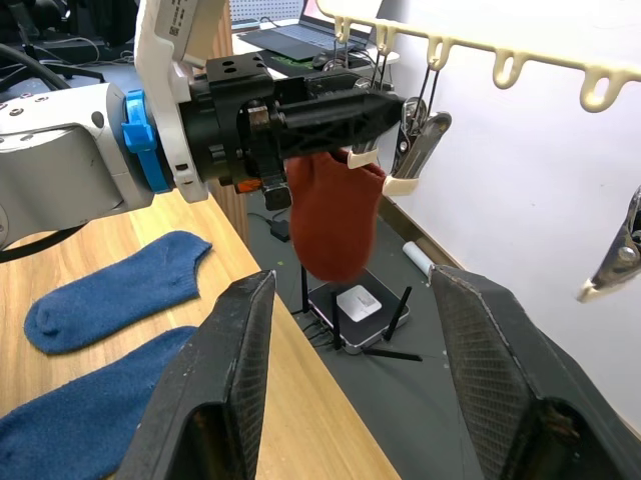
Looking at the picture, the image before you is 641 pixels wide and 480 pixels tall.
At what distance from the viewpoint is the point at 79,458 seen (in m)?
0.27

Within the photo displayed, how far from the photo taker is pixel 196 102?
17.8 centimetres

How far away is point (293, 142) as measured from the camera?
19.4 centimetres

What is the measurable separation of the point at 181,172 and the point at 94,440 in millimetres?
218

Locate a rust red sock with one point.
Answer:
[333,220]

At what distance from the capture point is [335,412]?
0.978 feet

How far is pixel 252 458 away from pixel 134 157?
16.0 centimetres

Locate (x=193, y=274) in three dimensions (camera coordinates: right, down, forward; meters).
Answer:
(-0.133, 0.035, 0.398)

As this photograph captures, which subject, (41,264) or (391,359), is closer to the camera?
(41,264)

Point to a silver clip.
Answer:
[418, 140]

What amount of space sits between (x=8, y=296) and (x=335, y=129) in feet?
1.27

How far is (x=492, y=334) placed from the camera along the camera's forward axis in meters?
0.07

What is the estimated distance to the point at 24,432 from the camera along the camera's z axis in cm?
27.5

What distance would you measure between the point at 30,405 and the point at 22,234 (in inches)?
7.31

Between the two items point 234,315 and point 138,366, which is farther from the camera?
point 138,366

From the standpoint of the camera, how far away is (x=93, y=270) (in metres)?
0.41

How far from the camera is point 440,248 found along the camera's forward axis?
125.9cm

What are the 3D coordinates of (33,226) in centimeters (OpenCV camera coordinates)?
(-13.4, -0.6, 17.7)

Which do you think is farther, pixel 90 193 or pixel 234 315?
pixel 90 193
